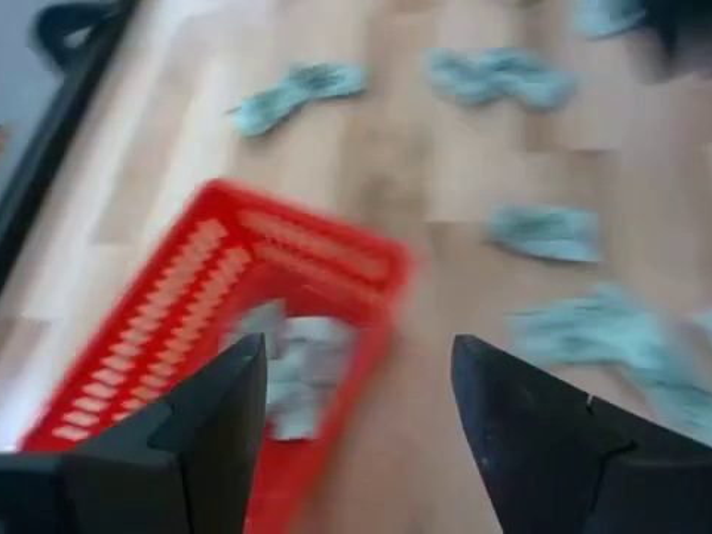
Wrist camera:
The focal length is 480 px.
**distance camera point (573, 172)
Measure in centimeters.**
25.5

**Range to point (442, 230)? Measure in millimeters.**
254

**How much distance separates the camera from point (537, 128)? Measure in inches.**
10.7

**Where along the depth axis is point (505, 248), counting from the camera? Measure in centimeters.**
24.3

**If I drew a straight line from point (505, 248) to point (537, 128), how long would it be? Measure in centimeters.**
7.8

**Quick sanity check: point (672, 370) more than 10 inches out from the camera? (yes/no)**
no

